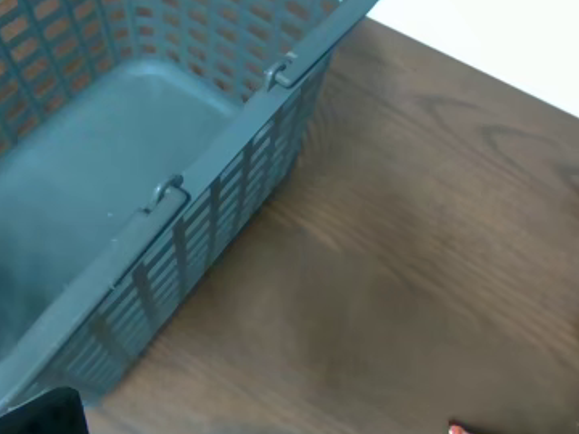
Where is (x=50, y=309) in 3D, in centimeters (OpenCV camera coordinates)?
(-9.8, 3.8, 22.1)

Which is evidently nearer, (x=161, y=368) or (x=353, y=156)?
(x=161, y=368)

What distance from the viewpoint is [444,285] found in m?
0.549

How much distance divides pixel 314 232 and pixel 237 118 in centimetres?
29.0

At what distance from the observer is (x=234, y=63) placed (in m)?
0.545

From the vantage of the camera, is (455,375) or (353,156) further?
(353,156)

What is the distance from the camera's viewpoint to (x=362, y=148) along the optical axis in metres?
0.623

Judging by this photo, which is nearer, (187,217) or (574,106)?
(187,217)

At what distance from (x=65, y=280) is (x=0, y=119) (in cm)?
16.0

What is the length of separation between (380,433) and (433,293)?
155mm

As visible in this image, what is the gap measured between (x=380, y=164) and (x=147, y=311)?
1.118 feet

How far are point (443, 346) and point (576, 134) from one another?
1.199 feet

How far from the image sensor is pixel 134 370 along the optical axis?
47.9 cm

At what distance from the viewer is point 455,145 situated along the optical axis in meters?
0.640

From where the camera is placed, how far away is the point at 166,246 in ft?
1.025

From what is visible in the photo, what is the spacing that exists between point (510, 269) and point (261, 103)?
0.397m

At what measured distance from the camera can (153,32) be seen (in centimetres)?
57.7

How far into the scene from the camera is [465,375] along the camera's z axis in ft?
1.658

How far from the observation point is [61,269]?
0.492m

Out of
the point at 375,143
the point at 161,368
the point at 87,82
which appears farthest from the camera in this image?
the point at 375,143

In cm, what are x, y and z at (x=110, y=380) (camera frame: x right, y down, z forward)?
(-14.1, 13.0, 42.2)

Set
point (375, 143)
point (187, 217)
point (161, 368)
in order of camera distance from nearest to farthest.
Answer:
point (187, 217), point (161, 368), point (375, 143)

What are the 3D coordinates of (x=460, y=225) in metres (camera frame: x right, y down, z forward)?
(0.196, 0.010, 0.585)
